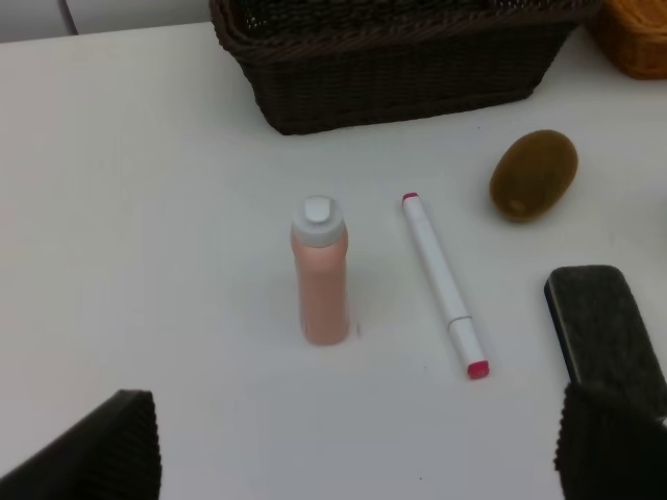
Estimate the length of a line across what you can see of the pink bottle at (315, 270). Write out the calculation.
Actual size ≈ 3.0 cm
Opposite edges: (296, 271), (346, 270)
Size in the image = √((346 - 296)² + (271 - 270)²) = 50 px
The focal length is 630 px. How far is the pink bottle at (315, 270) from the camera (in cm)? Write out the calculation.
Distance = focal length × actual size / size in the image = 630 × 3.0 / 50 = 37.8 cm
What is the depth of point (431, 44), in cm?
49.0
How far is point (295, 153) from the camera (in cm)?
54.3
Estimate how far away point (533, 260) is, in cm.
47.5
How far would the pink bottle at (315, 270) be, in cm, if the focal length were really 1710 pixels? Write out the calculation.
Distance = focal length × actual size / size in the image = 1710 × 3.0 / 50 = 102.6 cm
